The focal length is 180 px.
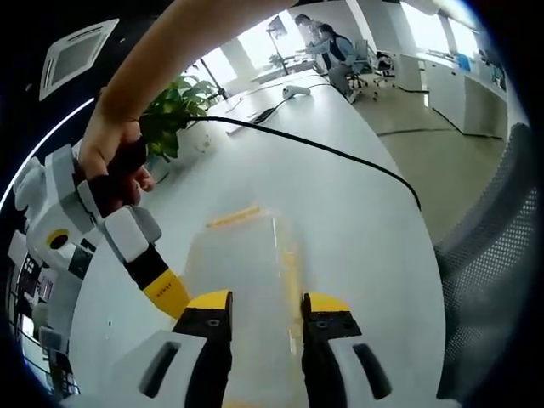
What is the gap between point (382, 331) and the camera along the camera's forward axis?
114mm

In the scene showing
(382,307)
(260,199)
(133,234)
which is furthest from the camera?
(260,199)

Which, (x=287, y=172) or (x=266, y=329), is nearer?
(x=266, y=329)

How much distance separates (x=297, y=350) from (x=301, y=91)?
0.79m

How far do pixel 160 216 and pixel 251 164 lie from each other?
0.938 ft

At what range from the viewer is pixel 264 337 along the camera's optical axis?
154 millimetres

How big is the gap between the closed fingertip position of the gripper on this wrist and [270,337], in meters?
0.09

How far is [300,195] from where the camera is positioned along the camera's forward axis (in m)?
0.27

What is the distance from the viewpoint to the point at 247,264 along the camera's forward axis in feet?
0.74

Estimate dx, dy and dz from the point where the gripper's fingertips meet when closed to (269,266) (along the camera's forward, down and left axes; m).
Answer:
(0.088, 0.019, -0.001)

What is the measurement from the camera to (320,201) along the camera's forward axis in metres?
0.25

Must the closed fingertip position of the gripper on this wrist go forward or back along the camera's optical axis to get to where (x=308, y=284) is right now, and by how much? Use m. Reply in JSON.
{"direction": "forward", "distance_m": 0.054}

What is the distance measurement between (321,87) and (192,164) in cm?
63.8

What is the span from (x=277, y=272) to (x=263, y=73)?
3.40m

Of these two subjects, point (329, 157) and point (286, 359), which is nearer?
point (286, 359)

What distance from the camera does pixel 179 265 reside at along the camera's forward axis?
0.27 meters

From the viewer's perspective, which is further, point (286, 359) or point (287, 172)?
point (287, 172)

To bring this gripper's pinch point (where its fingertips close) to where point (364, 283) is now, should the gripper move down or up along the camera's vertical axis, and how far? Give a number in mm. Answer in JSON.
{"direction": "down", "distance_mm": 24}

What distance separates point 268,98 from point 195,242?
0.83 m

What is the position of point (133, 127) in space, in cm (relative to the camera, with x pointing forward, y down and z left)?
(11.7, -7.5, 12.5)

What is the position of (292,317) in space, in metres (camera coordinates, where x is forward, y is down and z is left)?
(0.160, 0.110, -0.023)

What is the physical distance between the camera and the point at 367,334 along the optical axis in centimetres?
11.9

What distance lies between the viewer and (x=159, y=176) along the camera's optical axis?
0.60 m

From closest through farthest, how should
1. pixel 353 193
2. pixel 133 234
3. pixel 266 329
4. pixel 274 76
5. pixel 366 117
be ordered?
1. pixel 133 234
2. pixel 266 329
3. pixel 353 193
4. pixel 366 117
5. pixel 274 76

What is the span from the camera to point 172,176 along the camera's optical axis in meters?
0.59

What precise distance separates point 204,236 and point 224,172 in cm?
18.3

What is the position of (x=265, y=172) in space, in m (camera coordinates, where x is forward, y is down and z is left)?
(0.345, -0.071, 0.009)
